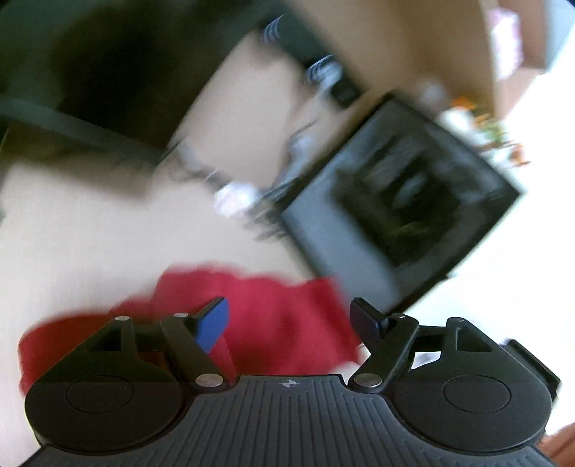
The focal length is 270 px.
Behind point <203, 263>, at a greater camera distance, sits point <473, 125>, by nine centimetres.
Point <388, 29> lies at roughly forty-six centimetres from the camera.
From the camera's viewpoint, the closer of point <87, 255> and point <266, 254> is point <87, 255>.
Point <189, 149> lies at roughly fifty-one centimetres from the camera.
The straight-line distance between point <87, 255> and point <189, 149> is thirty-four centimetres.
Relative to the camera, point <442, 390> sits at a depth of five centimetres.
